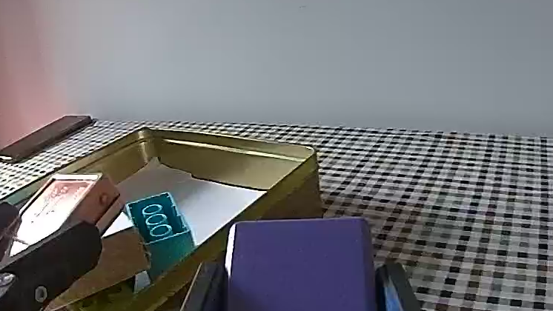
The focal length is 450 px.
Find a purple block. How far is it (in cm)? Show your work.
Pixel: (298, 277)
Edges: (226, 295), (374, 295)
Size in the image = 374 − 226 = 148 px
Real size ≈ 3.5 cm
Distance from the camera = focal length × real size / size in the image = 450 × 3.5 / 148 = 10.6 cm
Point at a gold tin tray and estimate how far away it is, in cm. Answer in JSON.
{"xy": [293, 197], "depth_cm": 29.0}
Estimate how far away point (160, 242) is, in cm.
23.3
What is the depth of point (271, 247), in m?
0.113
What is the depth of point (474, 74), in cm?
43.6
